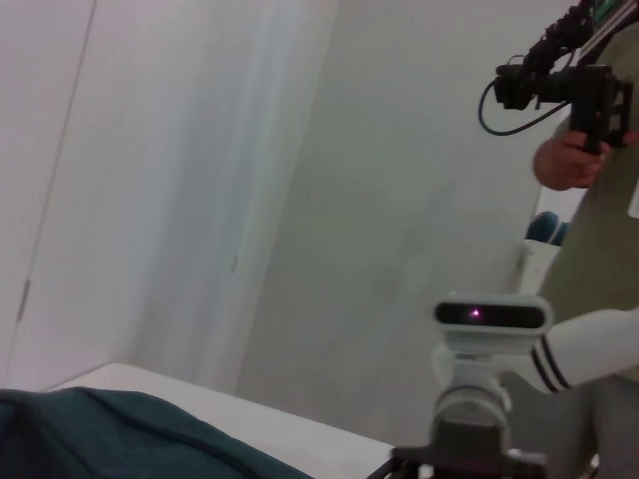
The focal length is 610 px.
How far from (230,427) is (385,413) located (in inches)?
35.06

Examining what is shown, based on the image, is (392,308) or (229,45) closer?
(229,45)

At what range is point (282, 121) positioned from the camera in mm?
1339

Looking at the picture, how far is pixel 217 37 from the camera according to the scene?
2.889 feet

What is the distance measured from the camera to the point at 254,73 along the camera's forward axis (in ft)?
3.52

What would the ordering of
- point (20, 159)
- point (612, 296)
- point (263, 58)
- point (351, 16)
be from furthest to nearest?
1. point (351, 16)
2. point (263, 58)
3. point (612, 296)
4. point (20, 159)

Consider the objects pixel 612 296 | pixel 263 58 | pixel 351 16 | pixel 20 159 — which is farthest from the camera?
pixel 351 16

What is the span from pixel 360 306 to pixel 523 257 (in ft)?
1.48

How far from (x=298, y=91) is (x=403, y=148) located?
352 mm

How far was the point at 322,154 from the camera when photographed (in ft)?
5.20

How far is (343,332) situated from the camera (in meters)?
1.61

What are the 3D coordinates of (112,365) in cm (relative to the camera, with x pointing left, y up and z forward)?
(28.4, -17.5, 86.7)

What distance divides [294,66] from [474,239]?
2.210 feet

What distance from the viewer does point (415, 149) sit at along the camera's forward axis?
159.1 centimetres

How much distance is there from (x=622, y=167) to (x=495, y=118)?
2.288ft

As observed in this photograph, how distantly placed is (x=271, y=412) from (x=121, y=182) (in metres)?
0.41

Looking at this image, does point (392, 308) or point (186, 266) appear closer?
point (186, 266)

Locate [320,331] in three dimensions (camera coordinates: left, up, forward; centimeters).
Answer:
(-2.1, -23.7, 160.5)

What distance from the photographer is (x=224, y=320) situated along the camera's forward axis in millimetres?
1326

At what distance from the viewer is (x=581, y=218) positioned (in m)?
0.98

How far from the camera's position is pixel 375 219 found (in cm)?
160.1

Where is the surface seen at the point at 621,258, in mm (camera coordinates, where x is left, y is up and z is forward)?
(-447, -24, 890)

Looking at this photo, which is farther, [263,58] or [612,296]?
[263,58]
